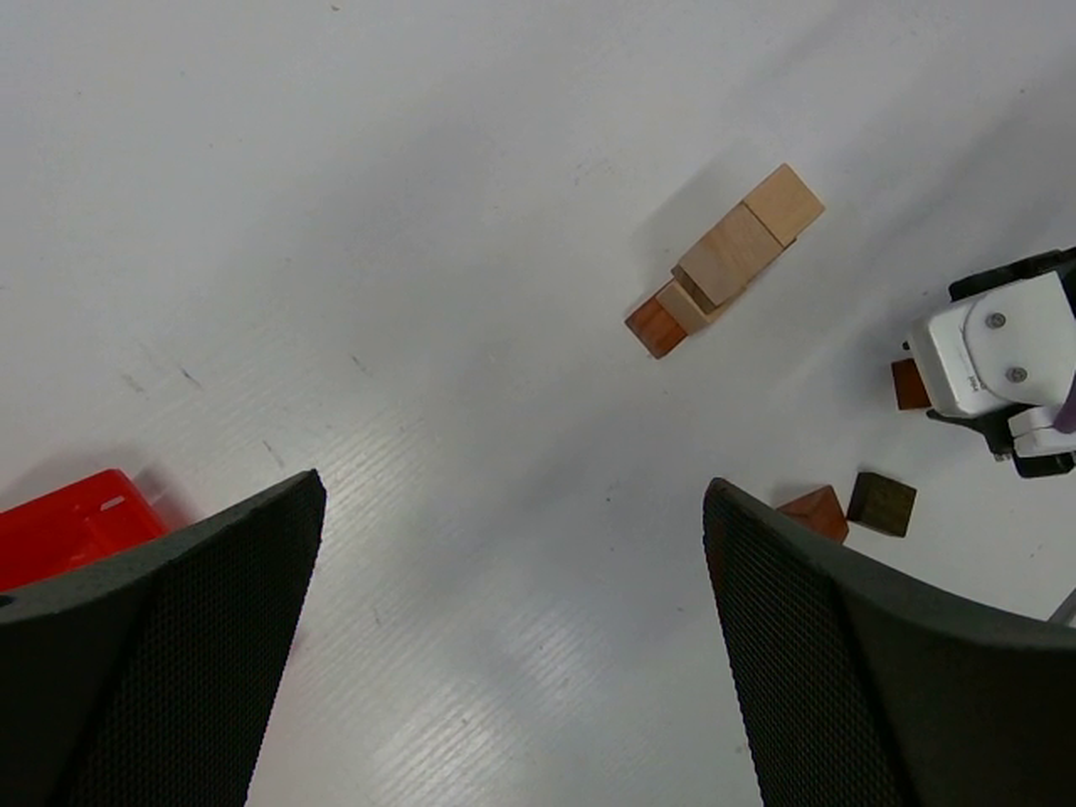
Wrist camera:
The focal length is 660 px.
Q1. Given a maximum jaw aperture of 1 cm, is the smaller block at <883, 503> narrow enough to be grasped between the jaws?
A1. Nope.

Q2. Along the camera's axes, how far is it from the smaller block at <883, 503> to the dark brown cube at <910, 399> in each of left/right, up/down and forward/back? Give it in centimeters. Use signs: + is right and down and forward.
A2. (2.4, -6.0, 1.5)

